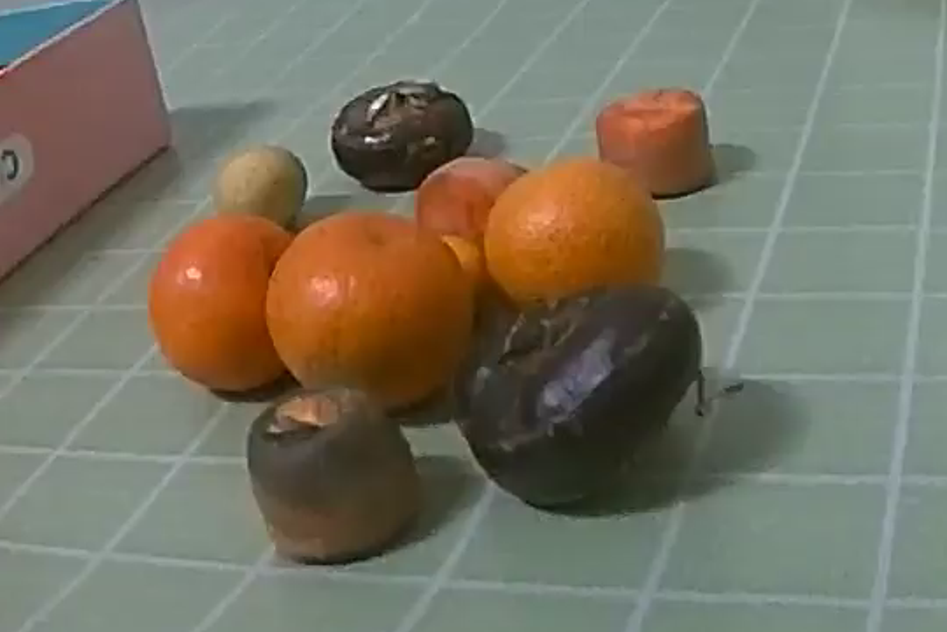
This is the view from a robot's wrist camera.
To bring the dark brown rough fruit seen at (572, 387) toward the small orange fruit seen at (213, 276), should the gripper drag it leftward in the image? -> yes
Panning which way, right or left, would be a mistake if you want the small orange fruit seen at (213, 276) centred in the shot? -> right
